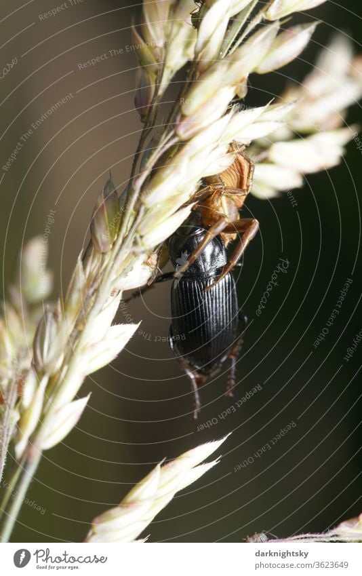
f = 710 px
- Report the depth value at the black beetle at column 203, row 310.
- ~47 millimetres
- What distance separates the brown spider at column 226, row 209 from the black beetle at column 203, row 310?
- ~7 millimetres
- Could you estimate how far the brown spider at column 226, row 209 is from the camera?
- ~47 millimetres
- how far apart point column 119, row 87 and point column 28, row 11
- ~8 millimetres
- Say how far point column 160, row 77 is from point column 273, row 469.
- ~29 millimetres
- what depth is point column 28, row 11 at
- ~46 millimetres
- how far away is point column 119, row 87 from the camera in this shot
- ~47 millimetres
